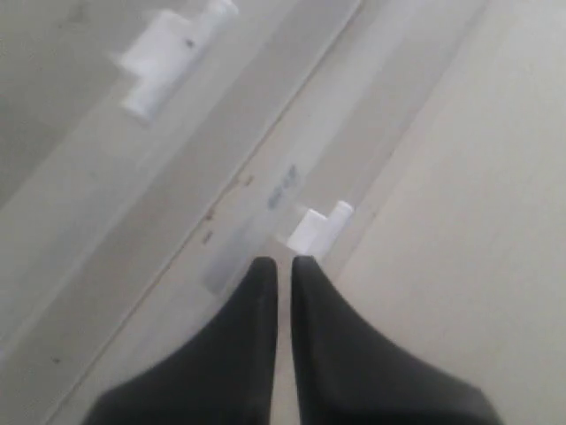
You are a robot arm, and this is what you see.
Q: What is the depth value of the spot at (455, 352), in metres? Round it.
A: 0.14 metres
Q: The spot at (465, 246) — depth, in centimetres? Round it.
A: 16 centimetres
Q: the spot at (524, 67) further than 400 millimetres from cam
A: no
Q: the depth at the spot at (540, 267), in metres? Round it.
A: 0.15 metres
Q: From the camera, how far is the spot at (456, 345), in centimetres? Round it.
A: 14 centimetres
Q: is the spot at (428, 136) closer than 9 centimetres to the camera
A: no
